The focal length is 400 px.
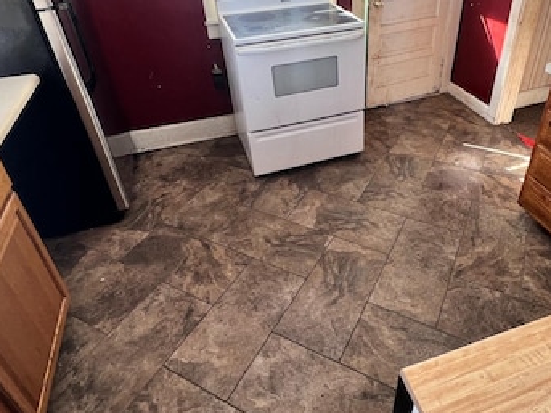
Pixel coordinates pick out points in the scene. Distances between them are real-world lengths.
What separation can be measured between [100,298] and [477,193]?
6.35 ft

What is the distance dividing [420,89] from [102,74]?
226 centimetres

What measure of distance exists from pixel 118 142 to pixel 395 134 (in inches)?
69.0

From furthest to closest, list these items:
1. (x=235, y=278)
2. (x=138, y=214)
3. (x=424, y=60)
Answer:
1. (x=424, y=60)
2. (x=138, y=214)
3. (x=235, y=278)

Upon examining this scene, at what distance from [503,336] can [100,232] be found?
2011 millimetres

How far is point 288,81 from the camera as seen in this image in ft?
6.80

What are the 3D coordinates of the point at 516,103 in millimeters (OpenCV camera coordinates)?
(1808, -771, 2717)

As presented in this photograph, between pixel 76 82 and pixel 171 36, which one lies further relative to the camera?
pixel 171 36

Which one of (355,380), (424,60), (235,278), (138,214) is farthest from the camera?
(424,60)

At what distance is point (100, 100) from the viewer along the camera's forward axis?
6.78ft

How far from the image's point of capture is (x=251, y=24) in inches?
83.7

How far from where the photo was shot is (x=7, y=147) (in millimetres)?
1760

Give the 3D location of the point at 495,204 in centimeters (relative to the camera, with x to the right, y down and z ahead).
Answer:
(120, -2, 208)

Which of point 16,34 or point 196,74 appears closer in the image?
point 16,34

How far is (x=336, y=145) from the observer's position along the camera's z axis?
2408 millimetres

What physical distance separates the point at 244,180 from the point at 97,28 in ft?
3.91

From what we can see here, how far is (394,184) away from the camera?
2305mm

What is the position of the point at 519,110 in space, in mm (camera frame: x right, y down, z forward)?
(1877, -740, 2788)

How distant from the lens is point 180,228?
7.22 feet

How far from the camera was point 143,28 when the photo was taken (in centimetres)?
236

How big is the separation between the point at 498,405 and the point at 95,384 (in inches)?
56.3

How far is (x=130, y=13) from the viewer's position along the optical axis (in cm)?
229
